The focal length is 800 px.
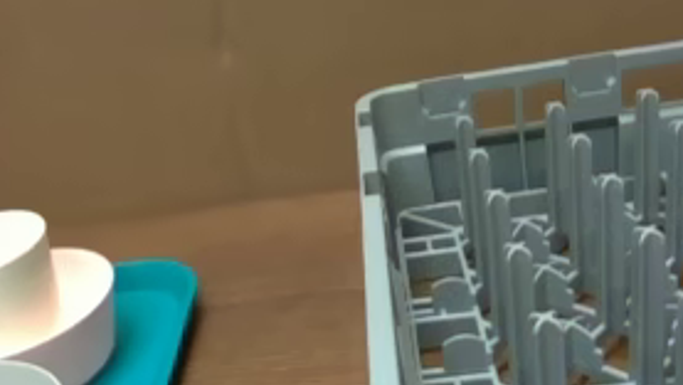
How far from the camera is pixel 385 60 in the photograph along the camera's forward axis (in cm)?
59.8

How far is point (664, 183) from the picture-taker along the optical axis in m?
0.476

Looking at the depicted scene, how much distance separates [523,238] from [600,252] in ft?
0.204

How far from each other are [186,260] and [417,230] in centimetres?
17.3

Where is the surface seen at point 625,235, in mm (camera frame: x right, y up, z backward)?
(142, -22, -405)

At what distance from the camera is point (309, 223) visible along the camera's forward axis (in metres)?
0.591

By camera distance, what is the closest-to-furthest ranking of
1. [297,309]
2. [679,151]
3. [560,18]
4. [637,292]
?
[637,292], [679,151], [297,309], [560,18]

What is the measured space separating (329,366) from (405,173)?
14.3 cm

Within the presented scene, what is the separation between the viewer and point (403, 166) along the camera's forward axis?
51.1cm

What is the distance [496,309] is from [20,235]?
0.826ft

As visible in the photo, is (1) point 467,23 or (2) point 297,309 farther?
(1) point 467,23

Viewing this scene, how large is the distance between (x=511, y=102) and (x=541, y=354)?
273 millimetres

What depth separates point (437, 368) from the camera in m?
0.392

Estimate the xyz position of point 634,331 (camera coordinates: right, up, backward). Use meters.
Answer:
(0.128, -0.061, -0.349)

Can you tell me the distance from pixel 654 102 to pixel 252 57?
0.287 metres

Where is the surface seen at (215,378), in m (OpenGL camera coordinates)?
(-0.069, -0.102, -0.434)

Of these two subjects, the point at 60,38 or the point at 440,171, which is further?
the point at 60,38

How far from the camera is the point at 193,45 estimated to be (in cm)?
59.8

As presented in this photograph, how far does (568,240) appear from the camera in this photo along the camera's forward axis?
1.538 ft

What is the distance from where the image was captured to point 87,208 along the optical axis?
0.657 metres

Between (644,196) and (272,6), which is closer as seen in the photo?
(644,196)

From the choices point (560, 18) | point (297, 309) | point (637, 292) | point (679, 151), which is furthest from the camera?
point (560, 18)

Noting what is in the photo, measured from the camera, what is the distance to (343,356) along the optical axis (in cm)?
43.5
